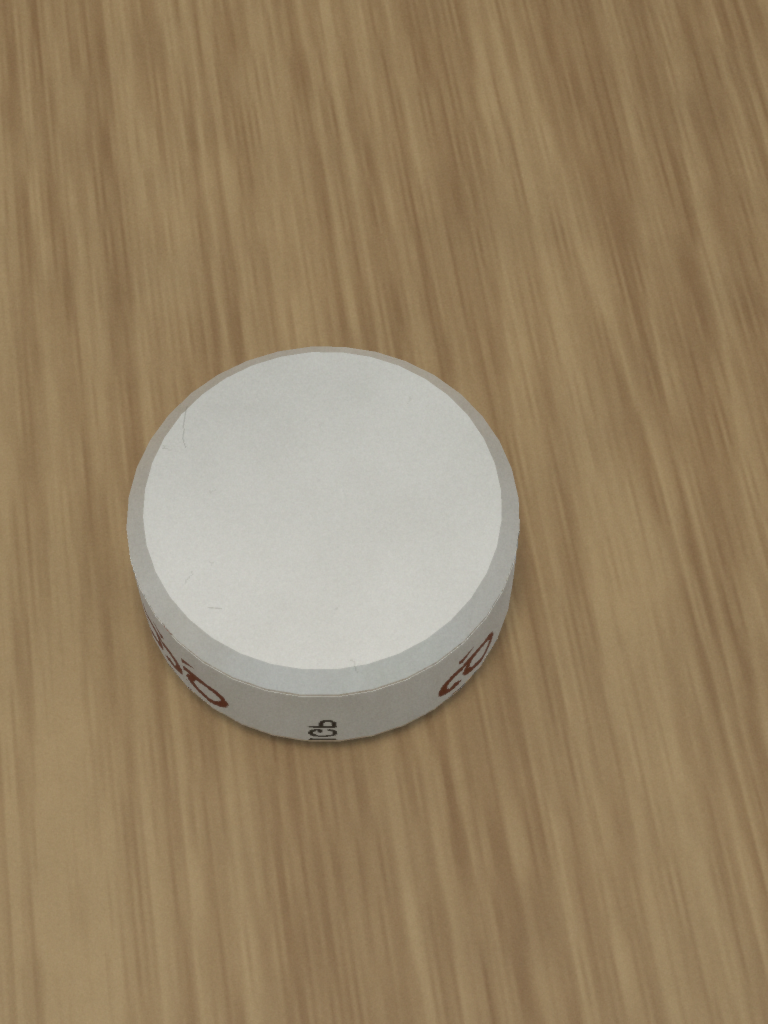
- farther from camera: the can at (324, 542) or pixel (602, 86)?
- That's pixel (602, 86).
- farther from camera: pixel (489, 179) or pixel (276, 531)?
- That's pixel (489, 179).
- Let me know whether pixel (429, 384) is farther from the camera than 600 millimeters. Write 1 for yes and 0 for no.
- 0
- Give me the depth of pixel (362, 870).
- Maybe 413 millimeters.
- what depth is pixel (456, 465) at
- Looks like 418 millimeters.
- Is pixel (267, 560) in excess of 900 millimeters from the lens? Write 1 for yes and 0 for no.
- 0
- How far are pixel (276, 531) and the can at (324, 542) from each other?
- The distance is about 11 millimeters.
